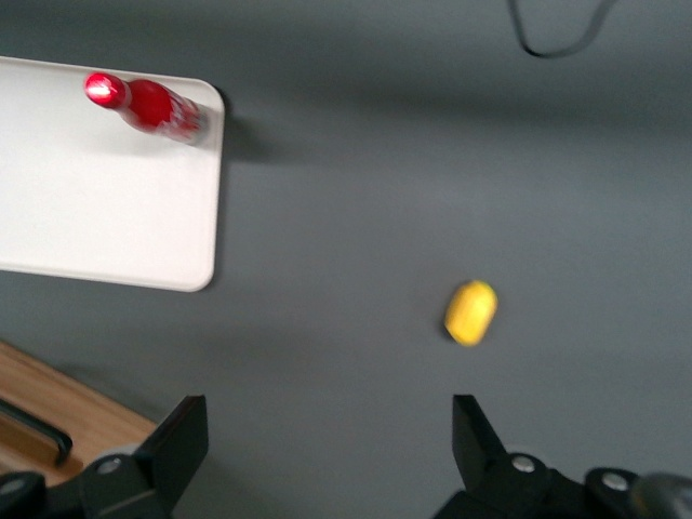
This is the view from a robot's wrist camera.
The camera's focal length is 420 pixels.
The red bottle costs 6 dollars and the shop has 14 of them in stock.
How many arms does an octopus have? An octopus has eight arms.
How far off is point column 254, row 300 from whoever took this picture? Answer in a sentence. Point column 254, row 300 has a depth from the camera of 55.5 centimetres.
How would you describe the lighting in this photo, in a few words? Dim, with soft shadows
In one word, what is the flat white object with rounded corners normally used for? Carrying
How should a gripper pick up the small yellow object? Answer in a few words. Gently, from both sides
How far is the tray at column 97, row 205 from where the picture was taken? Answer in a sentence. The distance from the camera to the tray at column 97, row 205 comes out to 53.4 centimetres.
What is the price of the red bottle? The red bottle costs 6 dollars.
